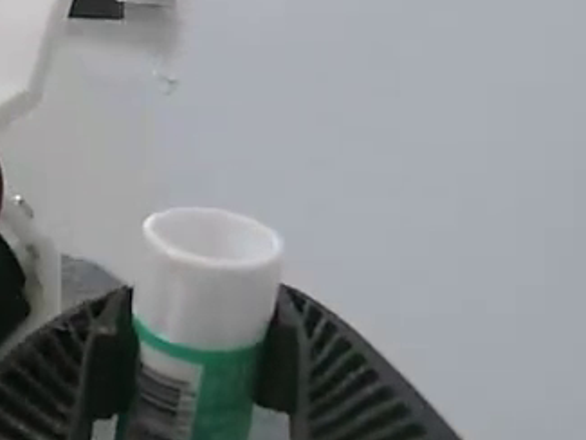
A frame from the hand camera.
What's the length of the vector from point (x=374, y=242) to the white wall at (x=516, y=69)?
Looks like 13.2 cm.
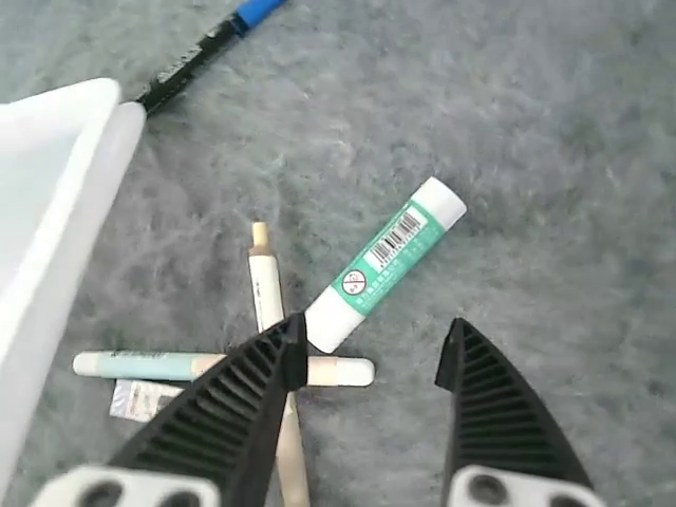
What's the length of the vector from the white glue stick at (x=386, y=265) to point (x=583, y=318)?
Looks like 7.8 cm.
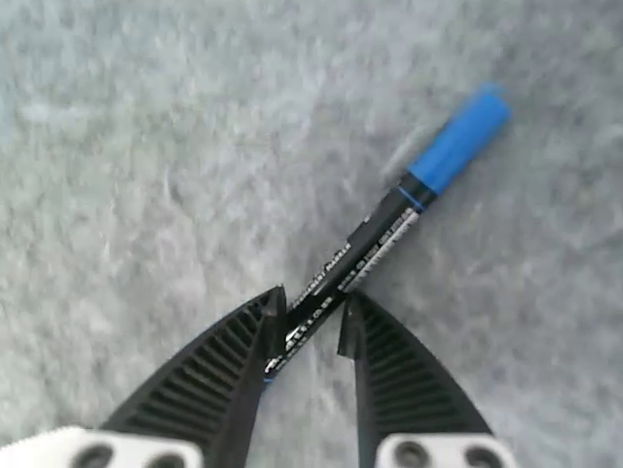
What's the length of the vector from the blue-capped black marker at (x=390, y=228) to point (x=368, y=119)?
Looks like 3.1 cm.
